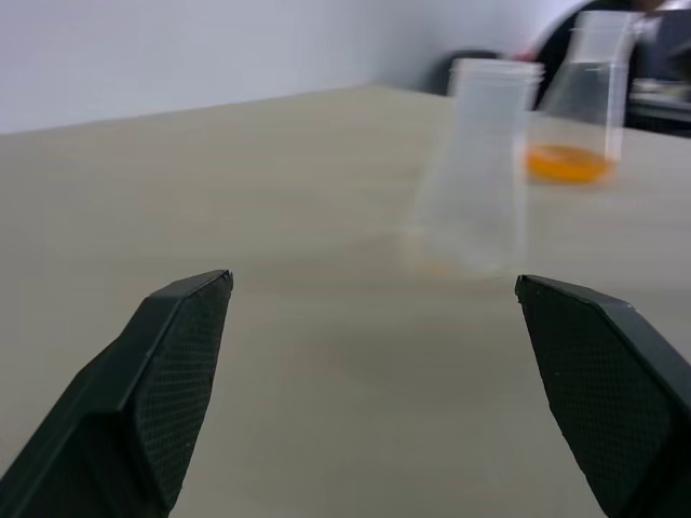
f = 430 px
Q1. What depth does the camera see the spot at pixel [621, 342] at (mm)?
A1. 66 mm.

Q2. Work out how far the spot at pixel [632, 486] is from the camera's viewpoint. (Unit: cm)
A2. 6.4 cm.

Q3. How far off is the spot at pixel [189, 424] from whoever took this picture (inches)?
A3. 2.9 in.

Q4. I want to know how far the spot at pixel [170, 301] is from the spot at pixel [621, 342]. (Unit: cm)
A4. 7.4 cm.

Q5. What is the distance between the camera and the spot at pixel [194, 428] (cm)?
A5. 7.8 cm.

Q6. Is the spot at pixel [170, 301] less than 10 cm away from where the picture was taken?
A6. Yes.

